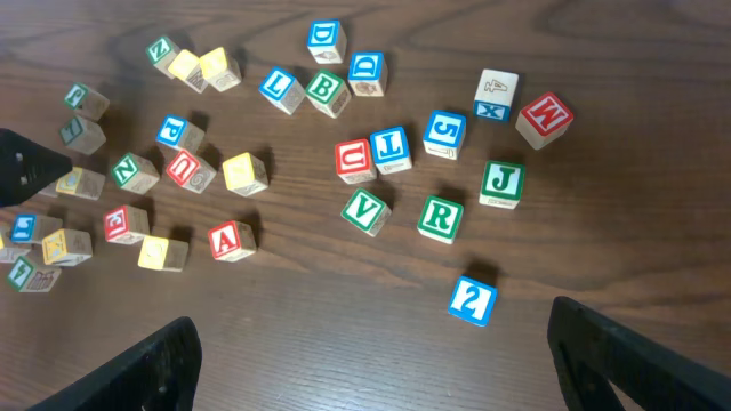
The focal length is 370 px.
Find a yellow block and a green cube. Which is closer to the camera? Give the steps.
Yellow block: at (155, 244), depth ≈ 36.2 cm
Green cube: at (500, 190), depth ≈ 29.2 cm
Depths: 29.2 < 36.2
Closer to the camera: green cube
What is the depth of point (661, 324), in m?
0.271
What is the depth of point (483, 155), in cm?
33.2
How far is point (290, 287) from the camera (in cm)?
34.9
